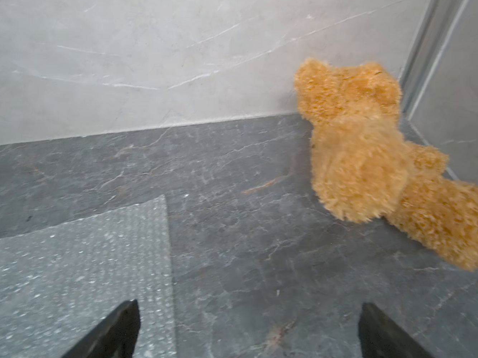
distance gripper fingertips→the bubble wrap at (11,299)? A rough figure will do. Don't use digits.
three hundred twenty-four millimetres
